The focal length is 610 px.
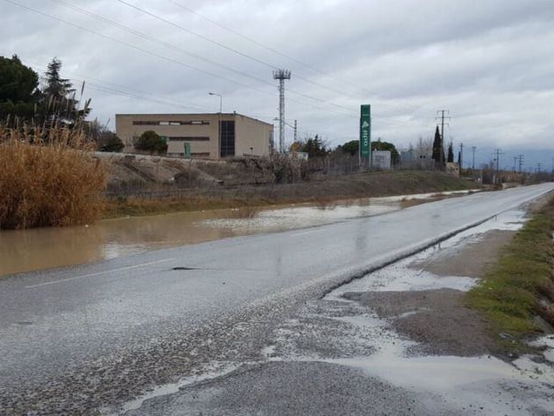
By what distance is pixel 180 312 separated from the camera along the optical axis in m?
7.78

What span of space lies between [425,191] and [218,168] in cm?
2378

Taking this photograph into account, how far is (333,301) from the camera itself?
28.7 ft

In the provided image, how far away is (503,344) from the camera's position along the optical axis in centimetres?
648

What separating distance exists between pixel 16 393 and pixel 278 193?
108 ft

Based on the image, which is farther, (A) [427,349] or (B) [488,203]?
(B) [488,203]

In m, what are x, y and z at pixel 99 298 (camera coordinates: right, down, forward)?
(-2.53, 1.29, 8.70)

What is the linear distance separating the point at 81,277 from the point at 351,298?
478 cm

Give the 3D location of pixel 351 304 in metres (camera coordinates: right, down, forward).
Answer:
(1.06, 1.37, 8.59)

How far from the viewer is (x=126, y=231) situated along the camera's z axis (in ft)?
62.7

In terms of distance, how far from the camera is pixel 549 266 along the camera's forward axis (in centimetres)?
1325

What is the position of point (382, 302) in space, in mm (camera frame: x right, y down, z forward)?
(1514, 1358, 8683)

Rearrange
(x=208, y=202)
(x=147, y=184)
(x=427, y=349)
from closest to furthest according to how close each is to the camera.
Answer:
1. (x=427, y=349)
2. (x=208, y=202)
3. (x=147, y=184)

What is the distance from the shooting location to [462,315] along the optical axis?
7.75 meters

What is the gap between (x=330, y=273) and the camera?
11.1m

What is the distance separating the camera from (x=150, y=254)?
13.7 m

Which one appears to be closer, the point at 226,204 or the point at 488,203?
the point at 226,204

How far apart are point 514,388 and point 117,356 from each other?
365 cm

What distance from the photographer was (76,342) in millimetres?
6387

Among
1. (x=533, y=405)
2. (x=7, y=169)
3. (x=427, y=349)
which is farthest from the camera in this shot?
(x=7, y=169)

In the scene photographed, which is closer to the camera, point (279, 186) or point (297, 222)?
point (297, 222)

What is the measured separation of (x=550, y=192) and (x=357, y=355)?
6709cm

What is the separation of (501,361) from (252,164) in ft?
152
